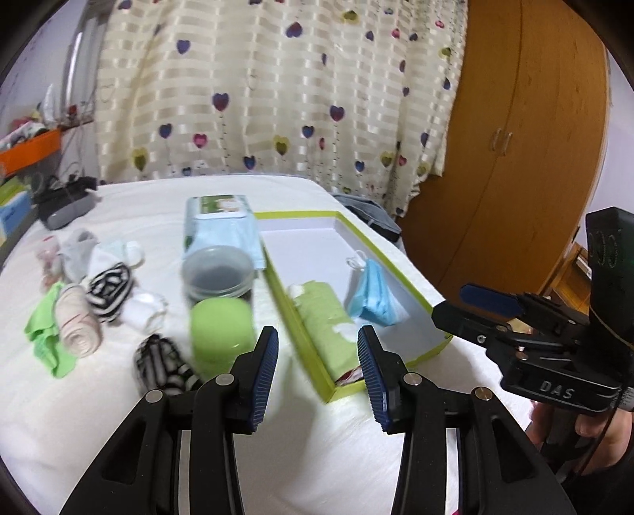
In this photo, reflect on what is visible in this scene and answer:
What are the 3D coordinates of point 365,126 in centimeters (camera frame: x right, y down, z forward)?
(19.0, -55.3, 81.9)

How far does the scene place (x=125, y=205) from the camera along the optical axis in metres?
0.37

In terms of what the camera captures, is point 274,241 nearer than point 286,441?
No

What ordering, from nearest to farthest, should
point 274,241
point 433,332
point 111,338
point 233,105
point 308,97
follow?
point 111,338 < point 433,332 < point 274,241 < point 233,105 < point 308,97

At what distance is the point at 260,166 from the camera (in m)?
0.74

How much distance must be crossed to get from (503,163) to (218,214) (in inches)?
37.74

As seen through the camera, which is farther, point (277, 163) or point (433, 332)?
point (277, 163)

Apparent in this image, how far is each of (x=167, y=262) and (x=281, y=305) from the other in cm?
16.7

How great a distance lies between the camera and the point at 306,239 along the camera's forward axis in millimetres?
377

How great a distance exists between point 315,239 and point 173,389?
0.983 ft

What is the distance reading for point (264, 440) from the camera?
14.7 centimetres

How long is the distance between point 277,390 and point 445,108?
1.13 meters

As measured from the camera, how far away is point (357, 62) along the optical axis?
2.101 ft

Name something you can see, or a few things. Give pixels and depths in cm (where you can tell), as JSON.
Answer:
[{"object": "grey-lidded jar", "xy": [218, 273], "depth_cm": 20.3}, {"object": "striped sock", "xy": [163, 365], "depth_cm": 13.9}, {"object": "wardrobe", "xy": [507, 159], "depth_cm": 62.5}, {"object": "green cloth", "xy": [44, 337]}, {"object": "wipes pack", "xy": [222, 222], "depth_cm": 25.4}, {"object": "blue face mask", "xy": [375, 297], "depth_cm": 24.4}]

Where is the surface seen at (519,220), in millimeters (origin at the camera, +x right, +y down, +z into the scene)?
(730, -174, 641)

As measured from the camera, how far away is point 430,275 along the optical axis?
1.07 metres

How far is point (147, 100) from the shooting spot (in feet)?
1.42

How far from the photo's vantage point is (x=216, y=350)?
14.6 cm
